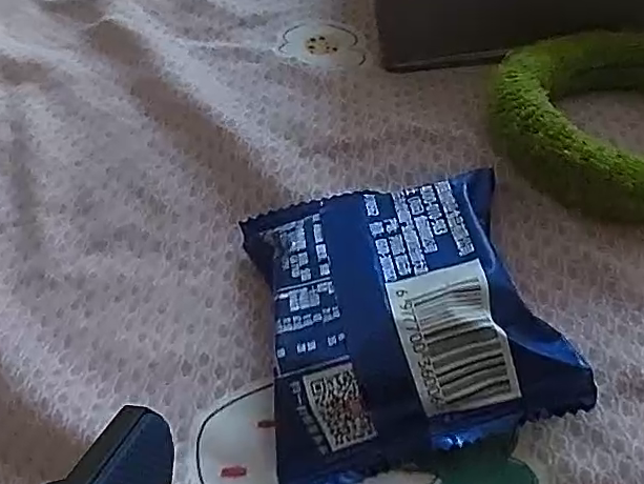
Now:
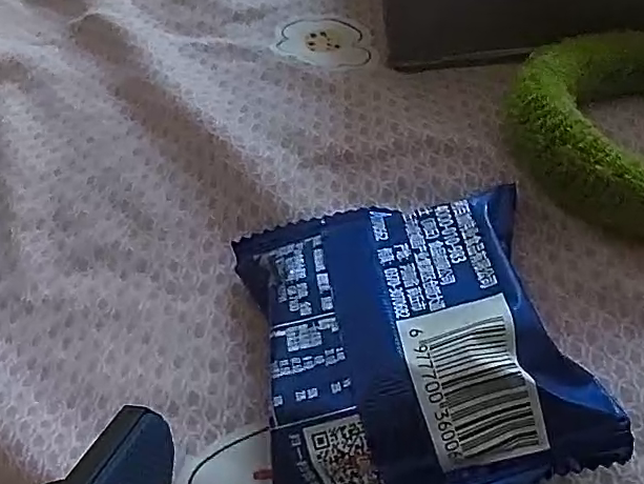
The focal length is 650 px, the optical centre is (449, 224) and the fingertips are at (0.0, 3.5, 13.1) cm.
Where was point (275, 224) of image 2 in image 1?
[278, 206]
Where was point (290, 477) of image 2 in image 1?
[291, 423]
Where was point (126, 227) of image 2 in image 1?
[142, 211]
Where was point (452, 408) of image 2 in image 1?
[434, 357]
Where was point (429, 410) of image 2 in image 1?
[413, 360]
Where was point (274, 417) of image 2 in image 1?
[278, 367]
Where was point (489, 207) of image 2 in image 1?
[468, 187]
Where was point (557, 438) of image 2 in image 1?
[527, 386]
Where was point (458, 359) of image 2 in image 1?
[439, 314]
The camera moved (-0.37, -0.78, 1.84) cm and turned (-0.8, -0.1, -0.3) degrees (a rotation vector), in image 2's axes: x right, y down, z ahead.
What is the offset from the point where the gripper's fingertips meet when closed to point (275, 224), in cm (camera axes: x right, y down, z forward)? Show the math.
Match in image 1: (278, 206)
Lens distortion: small
With the camera's turn undone = (278, 206) rotated by (0.8, 0.1, 0.3) degrees = (279, 196)
Parallax in y = 196 - 224 = -28 px
Pixels from centre = 196 - 224 = -28 px
Depth = (focal length * move down - pixels from centre * move ahead) / parallax = (650 * (-0.78) - (-28) * 1.84) / (-28) = (-507 - (-51.52)) / (-28) = -455.48 / (-28) = 16.3 cm
Right of the camera = (x - centre x) * depth / focal length = (275 - 449) * 16.3 / 650 = -4.4 cm
Down from the camera = (y - centre y) * depth / focal length = (224 - 224) * 16.3 / 650 = 0.0 cm
Offset = (right, down, depth) - fingertips = (-4.4, 0.0, 16.3) - (0.0, 3.5, 13.1) = (-4.4, -3.5, 3.2) cm
Between the fingers? no
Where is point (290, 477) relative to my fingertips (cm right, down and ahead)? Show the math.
Match in image 1: (291, 423)
Lens distortion: too large to triangulate
Depth: about 11.4 cm
Right of the camera: about -3.0 cm
Down from the camera: about 4.8 cm
Offset = (right, down, depth) - fingertips = (-3.0, 4.8, 11.4) - (0.0, 3.5, 13.1) = (-3.0, 1.3, -1.7) cm
Between the fingers? maybe
